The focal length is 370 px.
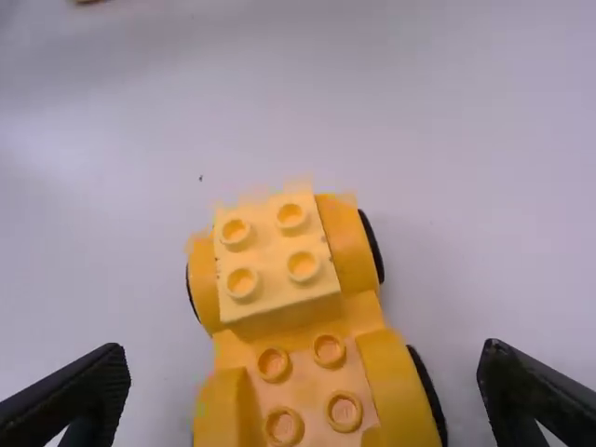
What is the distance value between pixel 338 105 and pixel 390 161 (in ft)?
0.152

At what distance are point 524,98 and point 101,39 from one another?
0.970ft

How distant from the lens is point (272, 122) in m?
0.186

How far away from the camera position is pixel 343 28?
220mm

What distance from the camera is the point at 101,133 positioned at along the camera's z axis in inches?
8.38

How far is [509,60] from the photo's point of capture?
176 mm

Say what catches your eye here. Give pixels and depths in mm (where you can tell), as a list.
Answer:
- blurred scrap [88,1]
- yellow block car [280,302]: 91 mm

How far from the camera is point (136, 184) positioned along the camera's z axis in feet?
0.598

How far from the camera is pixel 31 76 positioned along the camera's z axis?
0.272 meters

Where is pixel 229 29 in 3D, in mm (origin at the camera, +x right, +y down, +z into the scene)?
(-48, -136, 248)

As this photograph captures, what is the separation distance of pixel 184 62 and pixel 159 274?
154 millimetres

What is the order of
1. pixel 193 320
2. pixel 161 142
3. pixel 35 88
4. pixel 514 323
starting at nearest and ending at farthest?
1. pixel 514 323
2. pixel 193 320
3. pixel 161 142
4. pixel 35 88

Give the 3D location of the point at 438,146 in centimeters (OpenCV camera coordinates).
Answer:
(6.0, -3.5, 15.6)

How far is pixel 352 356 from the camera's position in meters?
0.095

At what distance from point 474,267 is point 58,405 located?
12.1 cm

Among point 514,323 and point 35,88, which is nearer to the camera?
point 514,323

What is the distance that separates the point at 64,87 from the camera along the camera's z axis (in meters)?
0.252
